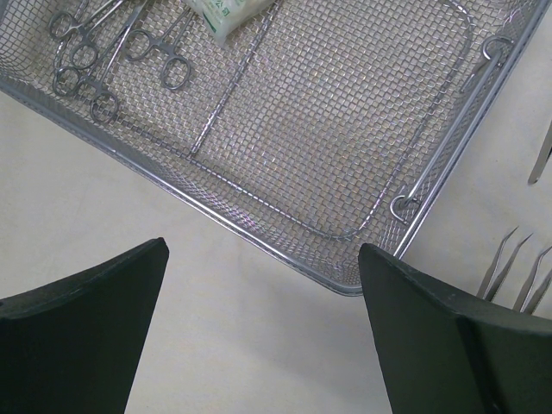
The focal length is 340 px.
Lining my fingers up with the tray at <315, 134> takes a sideways move of 4cm to the right.
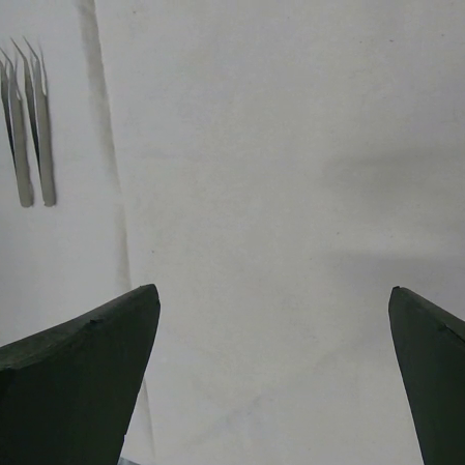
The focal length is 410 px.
Lining my fingers up with the tweezers at <12, 104> takes a sideways move of 21cm to the left.
